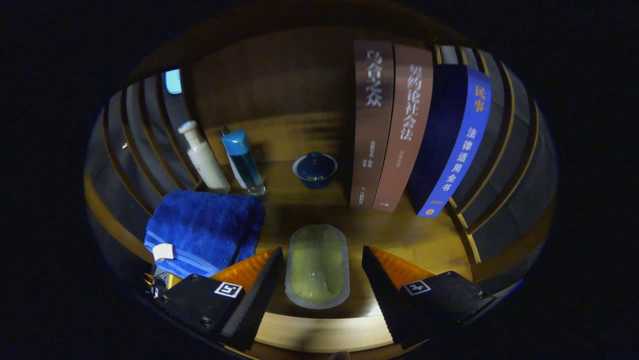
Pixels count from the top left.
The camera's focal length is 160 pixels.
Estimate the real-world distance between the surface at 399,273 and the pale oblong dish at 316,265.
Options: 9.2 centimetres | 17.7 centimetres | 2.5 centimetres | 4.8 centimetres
9.2 centimetres
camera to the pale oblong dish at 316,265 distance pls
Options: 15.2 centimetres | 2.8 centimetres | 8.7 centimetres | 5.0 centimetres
15.2 centimetres
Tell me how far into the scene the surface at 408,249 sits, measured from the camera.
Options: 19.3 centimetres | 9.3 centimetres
19.3 centimetres
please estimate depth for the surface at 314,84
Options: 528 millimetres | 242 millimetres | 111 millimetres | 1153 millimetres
242 millimetres
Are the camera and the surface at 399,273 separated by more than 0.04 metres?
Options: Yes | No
Yes
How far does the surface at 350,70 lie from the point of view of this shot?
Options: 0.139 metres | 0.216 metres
0.216 metres
